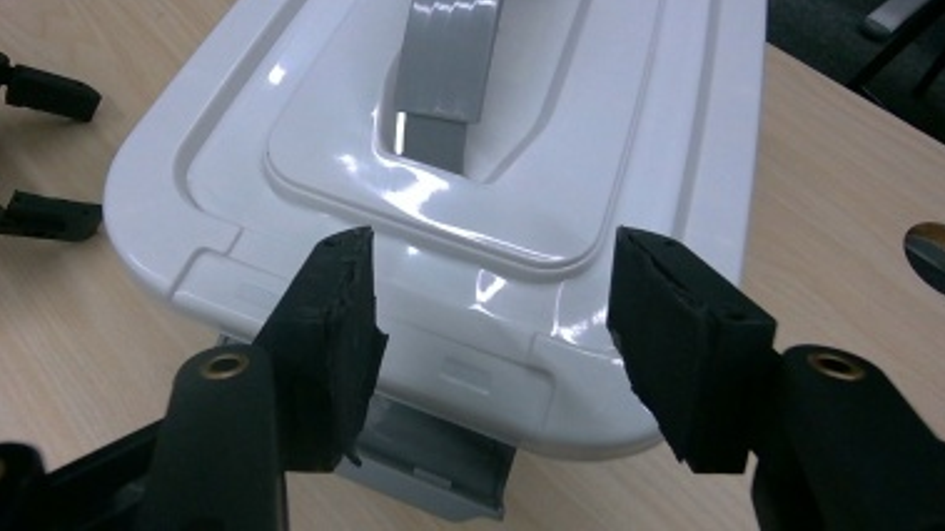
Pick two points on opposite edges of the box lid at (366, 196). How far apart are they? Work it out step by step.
Actual size ≈ 16.9 cm
Endpoints: (105, 196), (749, 196)
Size in the image = 749 - 105 = 644 px
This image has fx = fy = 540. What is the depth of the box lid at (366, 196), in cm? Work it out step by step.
Distance = focal length · actual size / size in the image = 540 · 16.9 / 644 = 14.2 cm
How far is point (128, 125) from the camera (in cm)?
32.1
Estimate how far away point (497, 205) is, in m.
0.143
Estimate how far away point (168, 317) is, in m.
0.264
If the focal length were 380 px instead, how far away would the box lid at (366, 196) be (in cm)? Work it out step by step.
Distance = focal length · actual size / size in the image = 380 · 16.9 / 644 = 10.0 cm
